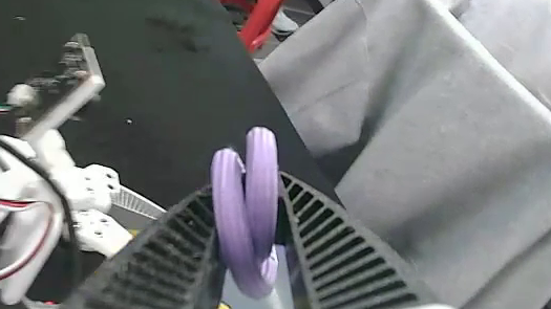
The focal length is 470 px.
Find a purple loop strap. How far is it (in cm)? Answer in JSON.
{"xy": [246, 216], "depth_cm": 11.2}
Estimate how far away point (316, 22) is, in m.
0.82
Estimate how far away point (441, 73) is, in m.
0.70
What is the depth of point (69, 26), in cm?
59.4
